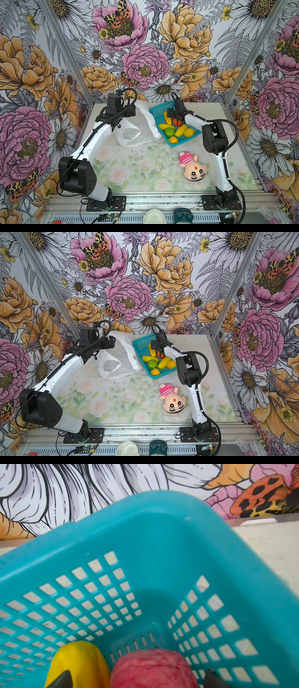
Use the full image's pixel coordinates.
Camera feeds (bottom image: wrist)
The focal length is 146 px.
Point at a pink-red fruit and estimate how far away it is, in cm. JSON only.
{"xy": [156, 681], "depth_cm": 8.5}
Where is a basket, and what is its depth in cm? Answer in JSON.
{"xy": [158, 524], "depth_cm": 7.7}
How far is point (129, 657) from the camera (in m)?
0.096
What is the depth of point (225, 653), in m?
0.076
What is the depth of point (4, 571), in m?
0.075
